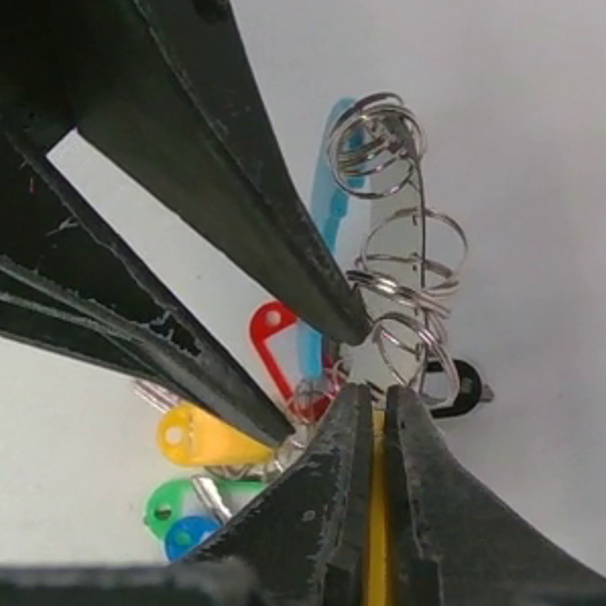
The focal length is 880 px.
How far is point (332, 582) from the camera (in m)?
0.072
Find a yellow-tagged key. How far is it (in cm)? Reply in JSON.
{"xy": [204, 442], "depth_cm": 30.7}
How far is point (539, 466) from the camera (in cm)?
34.4
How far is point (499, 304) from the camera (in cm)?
35.3
